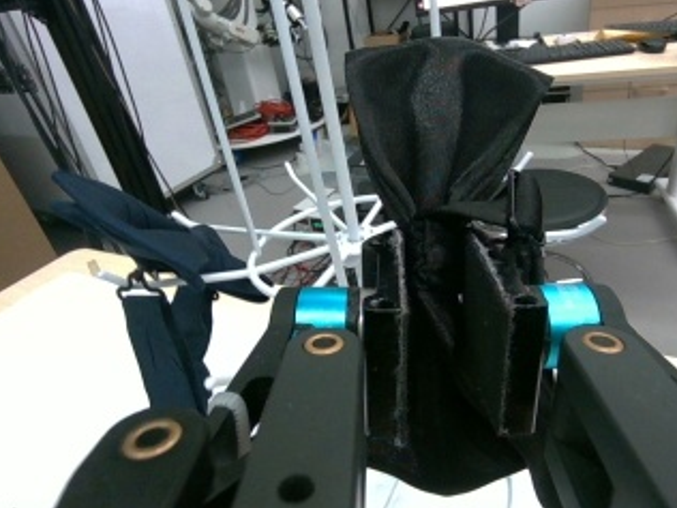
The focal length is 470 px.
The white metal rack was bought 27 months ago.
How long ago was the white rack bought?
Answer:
The white rack was bought 27 months ago.
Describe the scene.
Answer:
A black gripper with two jaws is pinching a bunched piece of black fabric above a white surface. Behind it is a white metal rack with a dark navy fabric item hanging from one of its arms. The background is a cluttered room with a desk, a keyboard, a round black stool seat and cables.
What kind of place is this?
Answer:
A lab or workshop
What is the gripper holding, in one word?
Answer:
Fabric
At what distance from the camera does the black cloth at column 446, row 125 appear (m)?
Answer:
It's roughly 0.10 meters from the lens.
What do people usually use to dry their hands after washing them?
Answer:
A towel
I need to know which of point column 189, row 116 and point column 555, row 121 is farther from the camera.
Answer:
Point column 189, row 116 lies farther out.
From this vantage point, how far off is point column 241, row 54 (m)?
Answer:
About 2.88 meters.
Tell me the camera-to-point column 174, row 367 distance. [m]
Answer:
0.19 meters from the camera.
